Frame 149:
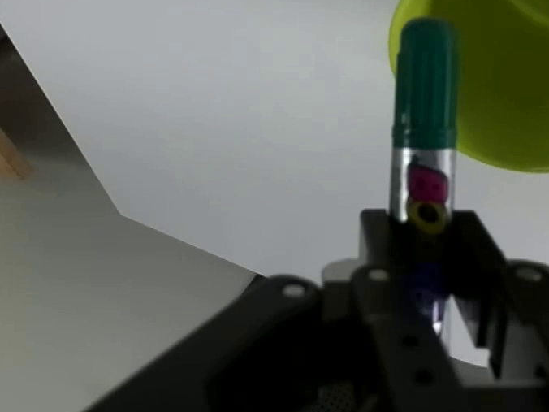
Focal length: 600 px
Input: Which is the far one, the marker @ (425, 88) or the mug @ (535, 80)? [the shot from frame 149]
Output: the mug
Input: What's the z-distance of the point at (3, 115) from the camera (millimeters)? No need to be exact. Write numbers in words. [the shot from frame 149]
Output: one thousand four hundred eighty millimetres
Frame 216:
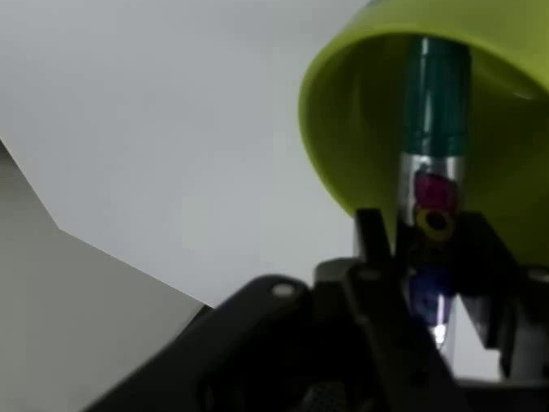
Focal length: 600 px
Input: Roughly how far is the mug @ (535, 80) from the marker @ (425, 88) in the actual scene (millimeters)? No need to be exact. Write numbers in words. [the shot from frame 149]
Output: one hundred sixteen millimetres
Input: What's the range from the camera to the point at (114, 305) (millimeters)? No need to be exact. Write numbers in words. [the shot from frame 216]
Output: one thousand thirty-eight millimetres
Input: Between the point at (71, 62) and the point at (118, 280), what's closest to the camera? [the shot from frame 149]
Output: the point at (71, 62)
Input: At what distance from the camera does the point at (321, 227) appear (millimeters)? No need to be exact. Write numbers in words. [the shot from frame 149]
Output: five hundred thirty-five millimetres
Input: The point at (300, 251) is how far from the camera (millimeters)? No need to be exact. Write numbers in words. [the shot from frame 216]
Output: four hundred thirty-seven millimetres
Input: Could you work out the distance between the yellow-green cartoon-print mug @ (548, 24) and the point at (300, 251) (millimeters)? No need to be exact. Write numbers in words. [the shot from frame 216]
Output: three hundred twenty-four millimetres
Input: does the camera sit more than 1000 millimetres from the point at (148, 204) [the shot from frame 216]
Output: no
